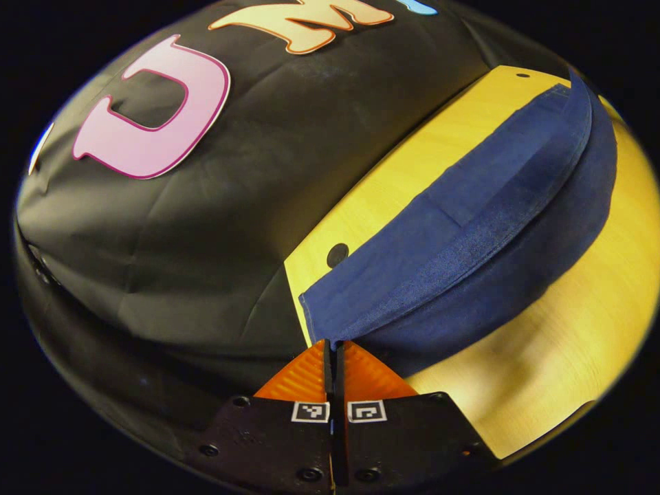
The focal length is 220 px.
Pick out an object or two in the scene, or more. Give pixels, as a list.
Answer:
- light wooden table (557, 344)

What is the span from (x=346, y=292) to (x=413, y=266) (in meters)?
0.125

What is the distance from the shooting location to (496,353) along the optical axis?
154 millimetres

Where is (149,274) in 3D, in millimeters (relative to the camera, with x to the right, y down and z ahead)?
(-461, 75, 418)

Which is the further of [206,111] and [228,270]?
[228,270]

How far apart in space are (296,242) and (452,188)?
15.30 inches

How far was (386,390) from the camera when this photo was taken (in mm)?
74

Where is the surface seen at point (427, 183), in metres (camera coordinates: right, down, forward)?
(0.177, -0.133, 0.358)

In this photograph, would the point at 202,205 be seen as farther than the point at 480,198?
Yes

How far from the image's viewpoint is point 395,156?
468mm

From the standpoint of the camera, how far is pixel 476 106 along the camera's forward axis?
1.118 ft

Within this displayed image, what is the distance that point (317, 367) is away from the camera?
0.315 ft

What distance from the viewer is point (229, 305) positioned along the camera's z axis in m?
0.572

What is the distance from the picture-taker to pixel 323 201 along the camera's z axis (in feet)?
1.679

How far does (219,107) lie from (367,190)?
375 mm

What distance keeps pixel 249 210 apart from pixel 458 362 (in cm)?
47.7

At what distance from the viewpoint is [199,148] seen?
1.060 ft
